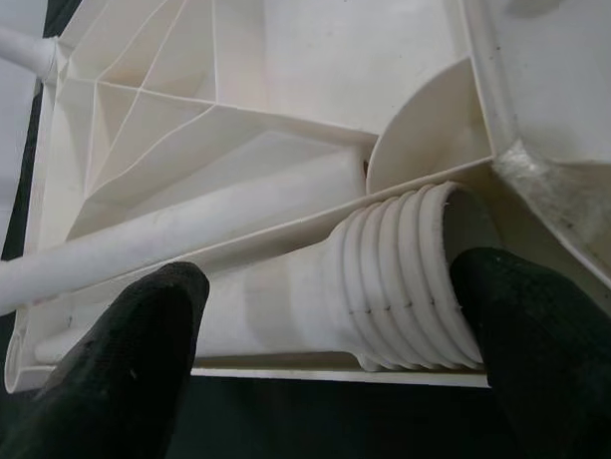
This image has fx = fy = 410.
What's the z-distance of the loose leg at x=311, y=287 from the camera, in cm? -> around 11.1 centimetres
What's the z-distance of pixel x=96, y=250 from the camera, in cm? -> around 18.5 centimetres
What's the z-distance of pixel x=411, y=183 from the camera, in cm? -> around 10.1 centimetres
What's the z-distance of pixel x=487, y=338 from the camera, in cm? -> around 7.9 centimetres
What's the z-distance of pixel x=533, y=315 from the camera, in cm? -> around 6.7 centimetres
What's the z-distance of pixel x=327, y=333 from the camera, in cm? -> around 10.8 centimetres
